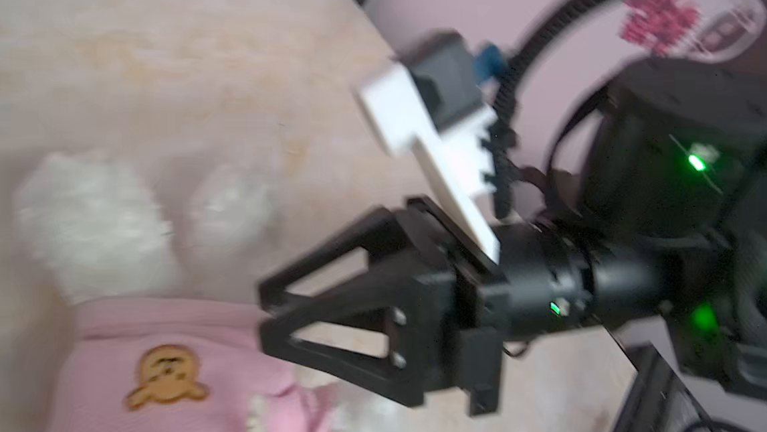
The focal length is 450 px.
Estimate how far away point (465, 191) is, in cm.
19.6
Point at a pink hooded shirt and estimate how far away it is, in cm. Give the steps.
Location: (164, 374)
Edge pixels: (51, 407), (330, 417)
Span in the image = √((330 − 51)² + (417 − 407)²) = 279 px
Real span ≈ 14.0 cm
Depth = focal length × real span ÷ span in the image = 450 × 14.0 ÷ 279 = 22.6 cm
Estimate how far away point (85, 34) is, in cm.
43.6
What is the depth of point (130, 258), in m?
0.25
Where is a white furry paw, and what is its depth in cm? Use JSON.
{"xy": [93, 226], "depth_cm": 24.2}
